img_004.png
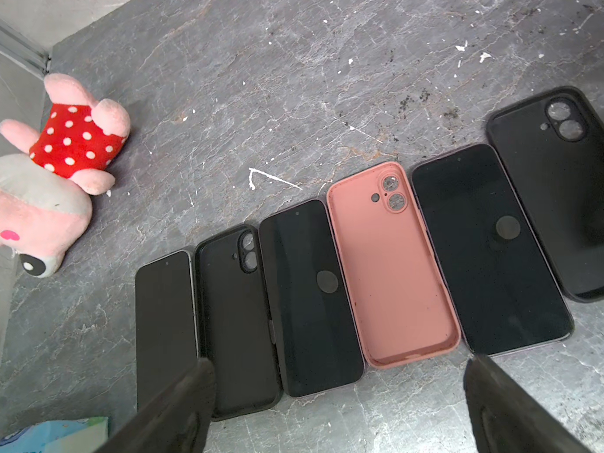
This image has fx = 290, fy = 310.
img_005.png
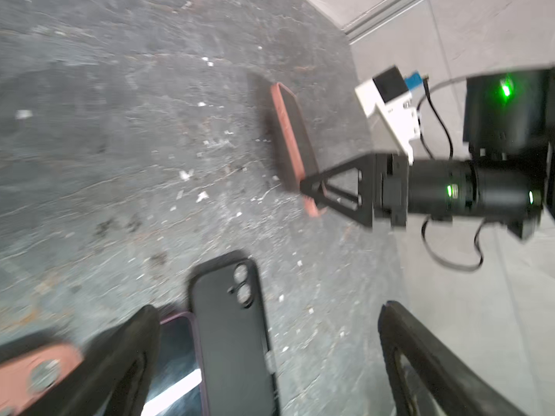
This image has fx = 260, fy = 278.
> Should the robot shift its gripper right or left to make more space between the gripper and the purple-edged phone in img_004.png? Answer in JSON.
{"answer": "left"}
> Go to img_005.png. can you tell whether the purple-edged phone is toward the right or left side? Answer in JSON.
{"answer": "left"}
